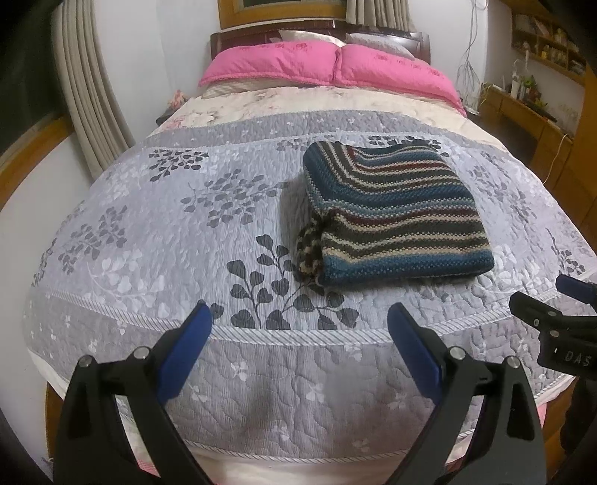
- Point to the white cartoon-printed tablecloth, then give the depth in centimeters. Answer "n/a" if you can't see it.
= n/a
- How far from the spot at 333,258 is the spot at 294,431? Use centimeters.
= 19.1
- Work out how far the spot at 346,115 is from the camera's viewpoint. Use centimeters.
= 58.8
- Find a grey floral quilt and give the pixel. Answer "n/a" if you can't see it.
= 149,224
- Point to the striped knit sweater. Answer "n/a" if you can't see it.
= 396,216
